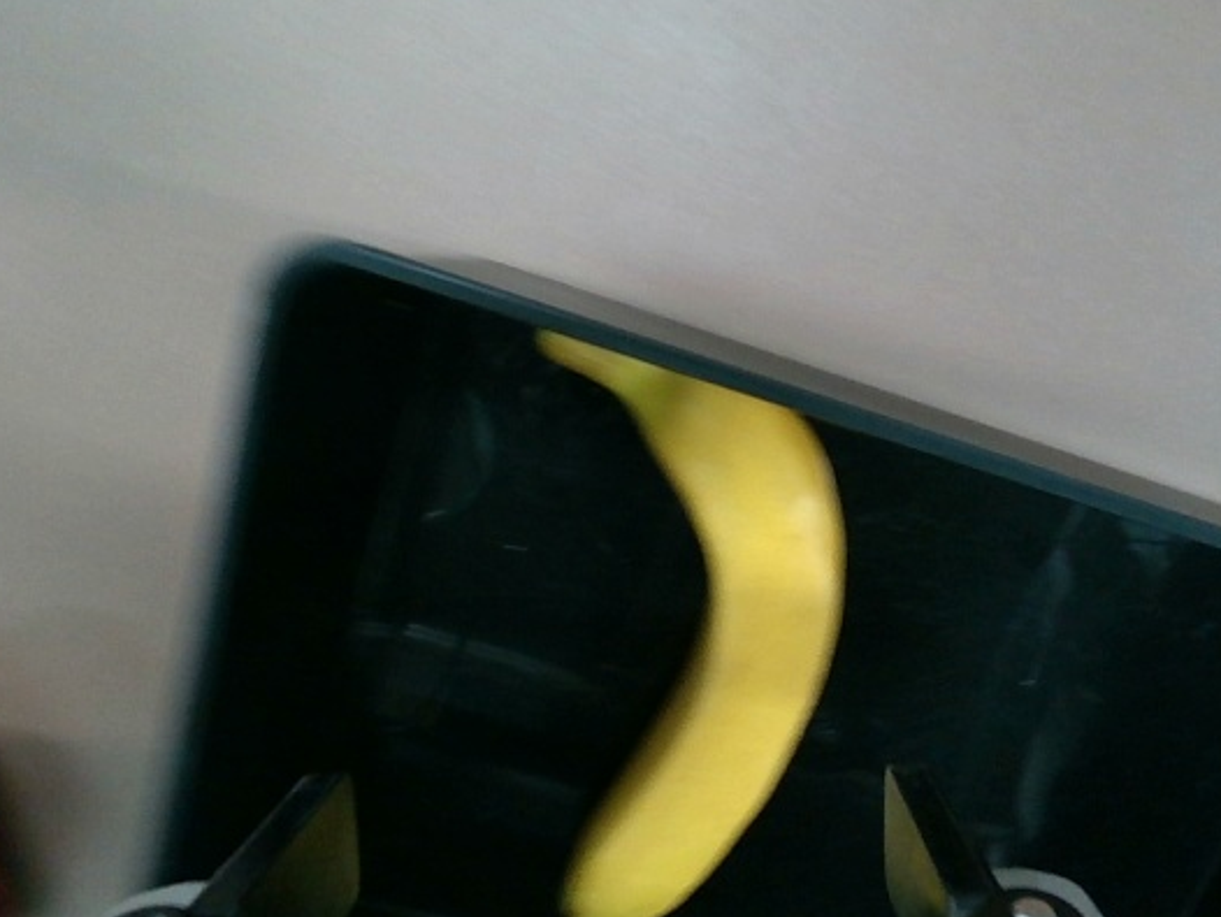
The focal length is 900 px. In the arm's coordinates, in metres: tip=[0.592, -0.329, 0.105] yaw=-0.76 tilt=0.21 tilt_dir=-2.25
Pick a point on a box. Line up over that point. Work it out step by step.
Box: pixel (398, 579)
Going straight down, the gripper lands at: (641, 544)
Error right in the picture ≈ -0.074 m
Error up in the picture ≈ -0.009 m
Picture right, in the arm's axes = (cos(yaw), sin(yaw)) = (cos(-0.76), sin(-0.76)) = (0.725, -0.689)
Picture up, in the arm's axes = (-sin(yaw), cos(yaw)) = (0.689, 0.725)
Move = error right × picture right + error up × picture up = -0.074 × (0.725, -0.689) + (-0.009) × (0.689, 0.725) = (-0.060, 0.044) m
Target = tip + move = (0.592, -0.329) + (-0.060, 0.044) = (0.532, -0.285) m
Length of the move = √((-0.060)² + 0.044²) = 0.074 m
Lined up before the move (within 0.02 m)? 0.074 ≥ 0.02, so no
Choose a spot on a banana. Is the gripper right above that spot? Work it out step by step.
Banana: pixel (734, 651)
Going straight down, the gripper lands at: (641, 544)
Error right in the picture ≈ 0.026 m
Error up in the picture ≈ -0.018 m
Picture right, in the arm's axes = (cos(yaw), sin(yaw)) = (cos(-0.76), sin(-0.76)) = (0.725, -0.689)
Picture up, in the arm's axes = (-sin(yaw), cos(yaw)) = (0.689, 0.725)
Move = error right × picture right + error up × picture up = 0.026 × (0.725, -0.689) + (-0.018) × (0.689, 0.725) = (0.006, -0.031) m
Target = tip + move = (0.592, -0.329) + (0.006, -0.031) = (0.598, -0.360) m
Length of the move = √(0.006² + (-0.031)²) = 0.032 m
Lined up (within 0.02 m)? 0.032 ≥ 0.02, so no
